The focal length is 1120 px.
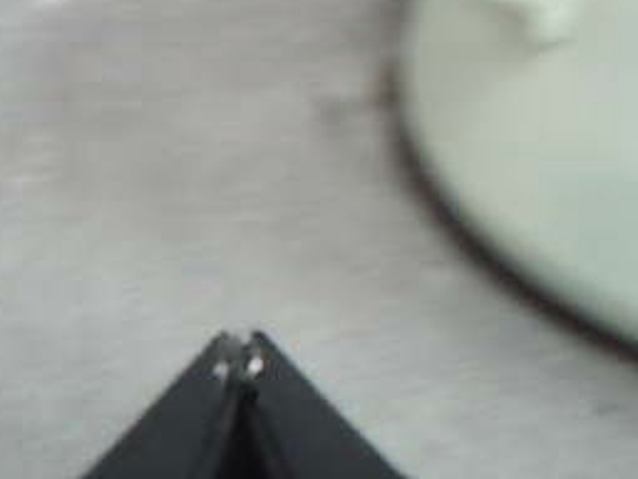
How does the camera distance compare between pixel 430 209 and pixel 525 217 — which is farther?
pixel 430 209

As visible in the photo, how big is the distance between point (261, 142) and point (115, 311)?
102 millimetres

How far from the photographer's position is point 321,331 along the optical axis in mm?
351

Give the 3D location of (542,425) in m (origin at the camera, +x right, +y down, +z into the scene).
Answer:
(0.063, 0.052, 0.332)

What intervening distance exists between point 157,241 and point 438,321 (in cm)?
9.5

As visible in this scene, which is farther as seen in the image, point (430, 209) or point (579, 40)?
point (430, 209)

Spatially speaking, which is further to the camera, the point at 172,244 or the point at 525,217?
the point at 172,244

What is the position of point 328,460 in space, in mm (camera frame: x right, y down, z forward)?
(1, 19, 100)

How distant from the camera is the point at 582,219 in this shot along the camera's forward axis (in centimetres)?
32.0

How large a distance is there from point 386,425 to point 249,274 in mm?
71

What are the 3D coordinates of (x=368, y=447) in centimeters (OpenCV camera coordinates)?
(0.4, 1.8, 10.2)

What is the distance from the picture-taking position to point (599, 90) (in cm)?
29.8

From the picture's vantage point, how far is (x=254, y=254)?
1.227 feet

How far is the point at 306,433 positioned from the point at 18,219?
0.945ft

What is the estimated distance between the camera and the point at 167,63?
0.455 m

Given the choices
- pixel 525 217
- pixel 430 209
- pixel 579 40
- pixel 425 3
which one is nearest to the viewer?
pixel 579 40

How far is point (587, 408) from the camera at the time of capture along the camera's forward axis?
1.111 feet

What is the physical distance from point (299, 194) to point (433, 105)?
6.3cm

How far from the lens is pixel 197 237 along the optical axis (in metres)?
0.378

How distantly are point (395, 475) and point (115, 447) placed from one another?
2.5cm

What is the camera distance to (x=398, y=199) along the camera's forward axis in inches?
15.85

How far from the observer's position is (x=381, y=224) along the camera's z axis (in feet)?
1.283

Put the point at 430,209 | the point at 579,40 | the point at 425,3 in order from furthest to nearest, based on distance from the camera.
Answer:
the point at 430,209 → the point at 425,3 → the point at 579,40
